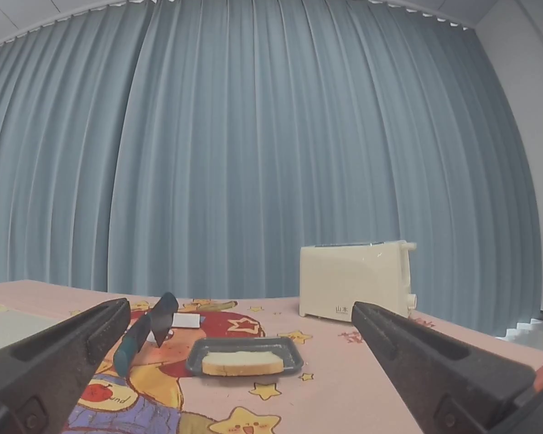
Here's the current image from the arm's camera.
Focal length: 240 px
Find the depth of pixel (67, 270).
approx. 1.063 m
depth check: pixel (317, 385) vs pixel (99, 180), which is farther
pixel (99, 180)
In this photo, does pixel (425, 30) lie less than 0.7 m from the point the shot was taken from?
no
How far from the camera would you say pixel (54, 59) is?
approx. 1.143 m
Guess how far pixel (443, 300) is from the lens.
approx. 1.288 m
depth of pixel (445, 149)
approx. 1.329 m
